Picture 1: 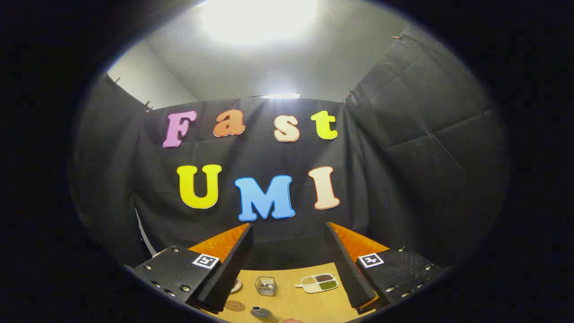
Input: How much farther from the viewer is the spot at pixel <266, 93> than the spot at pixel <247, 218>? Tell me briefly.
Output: By about 2.081 metres.
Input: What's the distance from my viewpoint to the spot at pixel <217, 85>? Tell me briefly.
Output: Approximately 2.315 metres.
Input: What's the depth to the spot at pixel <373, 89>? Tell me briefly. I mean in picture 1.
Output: That's 0.682 metres.
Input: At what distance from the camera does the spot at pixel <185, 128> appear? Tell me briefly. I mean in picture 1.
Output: Close to 0.856 metres.
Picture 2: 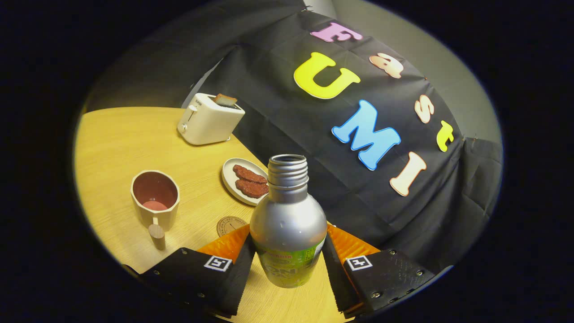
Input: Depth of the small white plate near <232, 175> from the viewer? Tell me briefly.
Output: That's 0.442 metres.
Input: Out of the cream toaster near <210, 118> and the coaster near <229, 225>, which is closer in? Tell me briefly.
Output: That would be the coaster.
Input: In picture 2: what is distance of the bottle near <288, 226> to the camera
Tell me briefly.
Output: It's 0.089 metres away.
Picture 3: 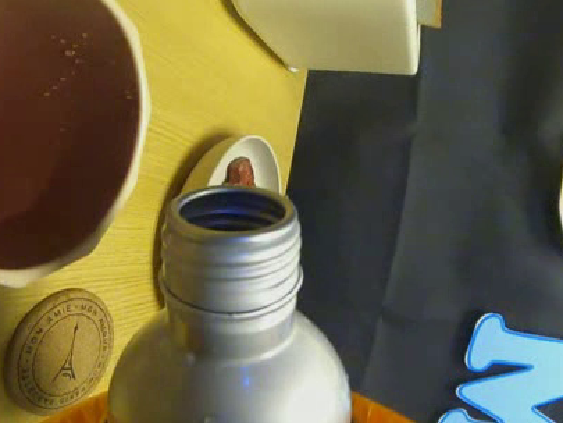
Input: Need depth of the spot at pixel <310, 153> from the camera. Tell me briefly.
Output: The spot at pixel <310, 153> sits about 0.692 metres away.
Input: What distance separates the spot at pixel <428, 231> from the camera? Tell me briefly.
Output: Estimated at 0.655 metres.
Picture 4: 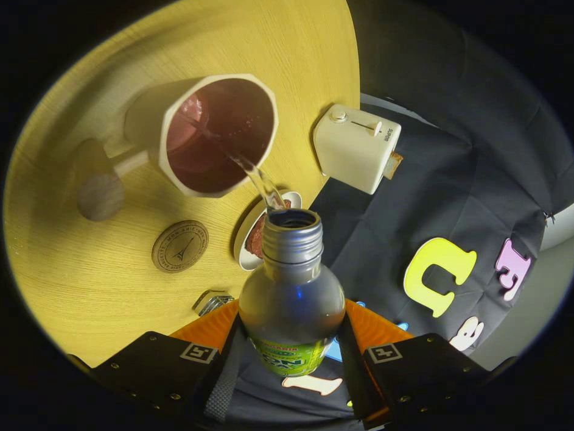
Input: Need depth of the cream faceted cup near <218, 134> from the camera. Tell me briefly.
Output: It's 0.157 metres away.
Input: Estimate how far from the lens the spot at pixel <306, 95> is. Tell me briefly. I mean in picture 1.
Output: Approximately 2.987 metres.
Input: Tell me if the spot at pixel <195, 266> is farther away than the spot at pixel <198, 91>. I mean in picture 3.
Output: No.
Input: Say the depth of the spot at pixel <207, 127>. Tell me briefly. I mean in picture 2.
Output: 0.419 metres.
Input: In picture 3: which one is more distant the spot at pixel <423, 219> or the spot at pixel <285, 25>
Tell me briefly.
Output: The spot at pixel <423, 219> is more distant.
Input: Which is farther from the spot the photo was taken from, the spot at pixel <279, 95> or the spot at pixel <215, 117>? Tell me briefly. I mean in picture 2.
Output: the spot at pixel <279, 95>
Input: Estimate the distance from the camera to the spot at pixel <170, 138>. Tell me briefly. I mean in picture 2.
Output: About 0.373 metres from the camera.
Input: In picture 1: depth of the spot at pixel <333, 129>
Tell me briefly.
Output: About 1.023 metres from the camera.
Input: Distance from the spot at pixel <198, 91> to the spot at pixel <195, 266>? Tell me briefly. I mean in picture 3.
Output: About 0.319 metres.
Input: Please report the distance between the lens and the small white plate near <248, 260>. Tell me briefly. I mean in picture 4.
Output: 0.385 metres.
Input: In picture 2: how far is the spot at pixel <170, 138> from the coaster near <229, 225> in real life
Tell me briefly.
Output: Just about 0.395 metres.
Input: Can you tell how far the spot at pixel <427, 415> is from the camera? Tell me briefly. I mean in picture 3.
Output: Approximately 0.659 metres.
